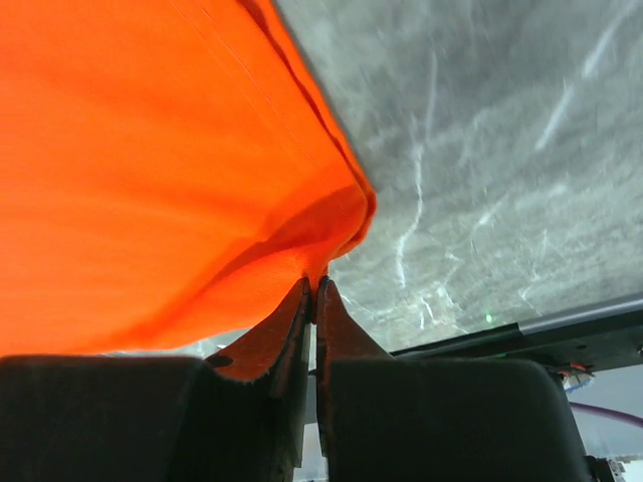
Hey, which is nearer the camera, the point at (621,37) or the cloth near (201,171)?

The point at (621,37).

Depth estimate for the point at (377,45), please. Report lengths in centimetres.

12 cm.

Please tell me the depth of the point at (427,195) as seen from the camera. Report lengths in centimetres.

17 cm.

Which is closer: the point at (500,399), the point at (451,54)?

The point at (500,399).

